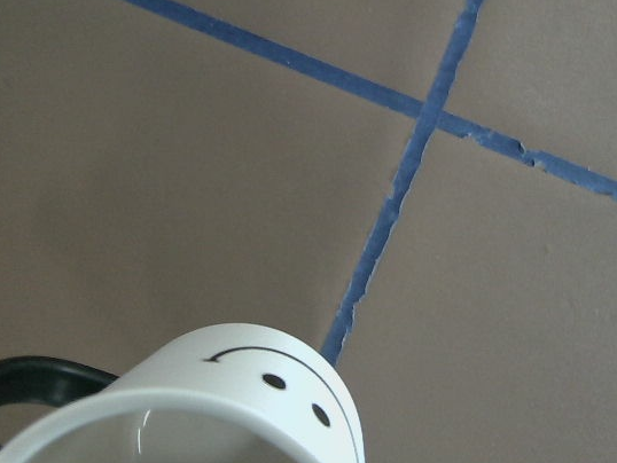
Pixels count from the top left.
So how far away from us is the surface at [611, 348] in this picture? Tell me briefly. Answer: I'd estimate 25.6 centimeters.
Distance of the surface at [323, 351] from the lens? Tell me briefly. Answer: 25.6 centimeters or so.
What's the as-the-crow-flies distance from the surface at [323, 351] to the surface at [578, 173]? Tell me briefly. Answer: The distance is about 15.3 centimeters.
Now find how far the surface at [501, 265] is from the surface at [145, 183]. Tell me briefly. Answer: I'd say 17.8 centimeters.
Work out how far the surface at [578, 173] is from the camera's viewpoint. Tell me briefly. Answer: Roughly 26.0 centimeters from the viewpoint.
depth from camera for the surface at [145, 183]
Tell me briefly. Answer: The camera is 26.0 centimeters from the surface at [145, 183].
